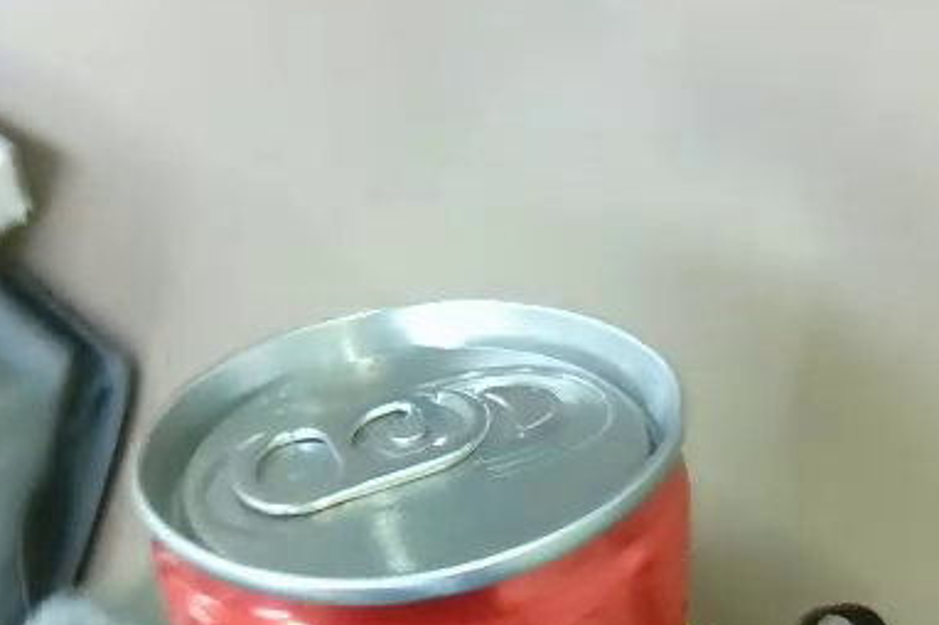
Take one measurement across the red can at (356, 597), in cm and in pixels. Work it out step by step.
True span ~ 6.8 cm
Opposite edges: (167, 610), (685, 577)
Apparent span = sqrt((685 - 167)**2 + (610 - 577)**2) = 519 px
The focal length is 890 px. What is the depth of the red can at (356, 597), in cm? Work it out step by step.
Distance from the camera = focal length * true span / apparent span = 890 * 6.8 / 519 = 11.7 cm
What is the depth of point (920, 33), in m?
0.187
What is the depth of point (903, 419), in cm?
20.6
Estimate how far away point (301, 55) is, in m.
0.257
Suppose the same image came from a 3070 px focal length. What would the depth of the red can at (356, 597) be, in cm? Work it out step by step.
Distance from the camera = focal length * true span / apparent span = 3070 * 6.8 / 519 = 40.2 cm
